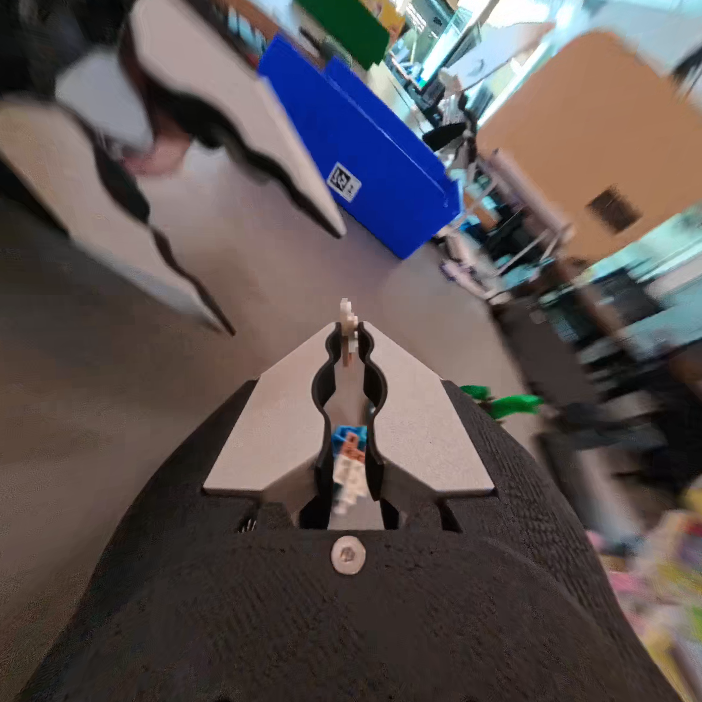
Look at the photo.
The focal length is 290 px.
What's the distance to the tabletop at [95, 380] from the camera position? No need to be exact. Say it as you would aloud.
One hundred thirty-seven millimetres
I want to know how far pixel [642, 219] is from the tabletop at [95, 380]. No need to be exact. Say it as you would aloud.
Six hundred ninety-eight millimetres
Pixel [321, 314] vs pixel [547, 290], which is nearer the lens?
Pixel [321, 314]
How far from the camera would you say pixel [82, 505] is? No need to be exact. Say it as you would aloud.
One hundred thirteen millimetres
From where this photo was taken, how far away is pixel [15, 665]? No need to be exact. Say it as you would aloud.
Eighty-seven millimetres
Farther one, pixel [90, 654] or pixel [282, 442]?
Pixel [282, 442]
Report the depth value at pixel [642, 219]. No need to be exact. Say it as you would aloud.
Four hundred sixty-two millimetres
How far apart are pixel [90, 654] and pixel [82, 505] in real space, point to point? No need to be exact. Say it as you would aloud.
One hundred millimetres
